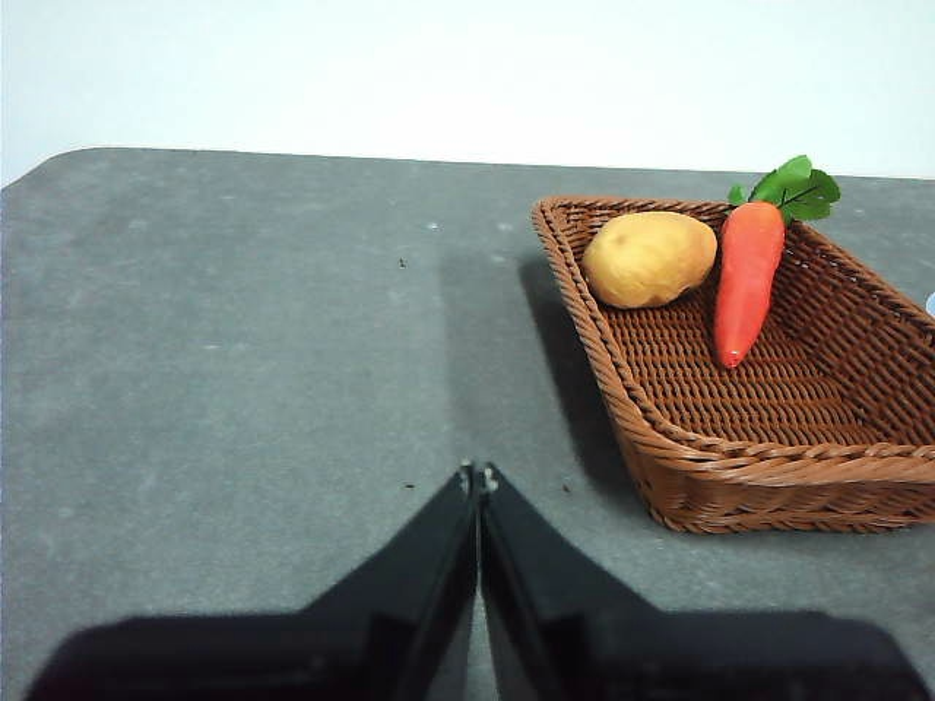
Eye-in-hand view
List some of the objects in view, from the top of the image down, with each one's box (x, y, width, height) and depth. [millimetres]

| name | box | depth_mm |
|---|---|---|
| red carrot | [714, 156, 126, 212] | 431 |
| brown wicker basket | [533, 196, 402, 337] | 356 |
| yellow potato | [581, 212, 136, 96] | 413 |

